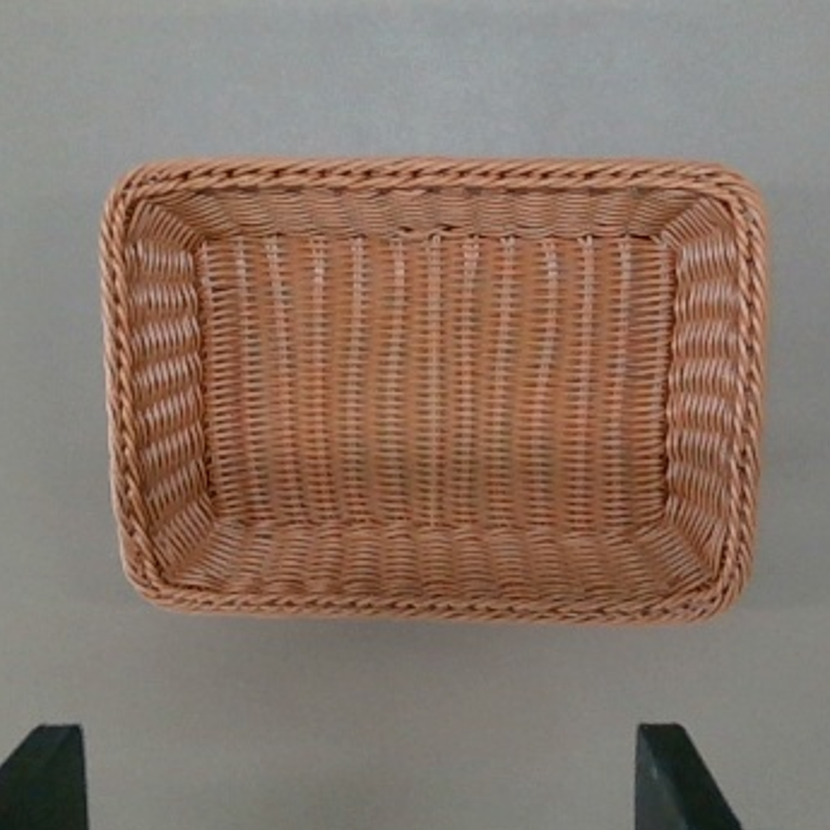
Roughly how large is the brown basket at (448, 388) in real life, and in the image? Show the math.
Actual size ≈ 34.4 cm
Edges: (110, 386), (759, 393)
Apparent size = √((759 - 110)² + (393 - 386)²) = 649 px
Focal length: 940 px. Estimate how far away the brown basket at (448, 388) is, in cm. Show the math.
Distance from the camera = focal length · actual size / apparent size = 940 · 34.4 / 649 = 49.8 cm
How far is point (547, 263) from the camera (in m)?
0.534
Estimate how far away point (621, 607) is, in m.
0.509
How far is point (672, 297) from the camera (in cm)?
53.5
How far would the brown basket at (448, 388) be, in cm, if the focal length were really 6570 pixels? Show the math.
Distance from the camera = focal length · actual size / apparent size = 6570 · 34.4 / 649 = 348.2 cm
